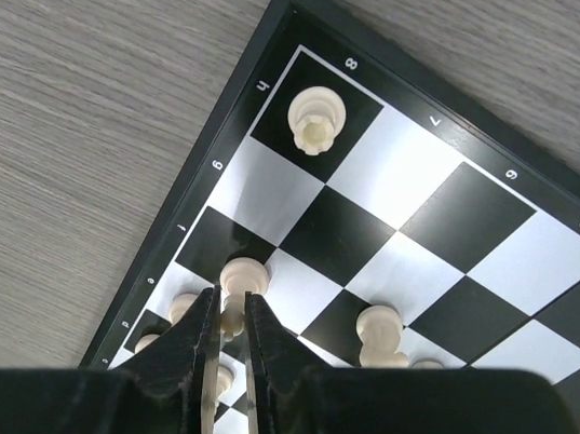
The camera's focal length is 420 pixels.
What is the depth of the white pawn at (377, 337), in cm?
16.6
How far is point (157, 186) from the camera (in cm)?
18.1
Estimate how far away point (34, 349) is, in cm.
25.1
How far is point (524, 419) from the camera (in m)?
0.032
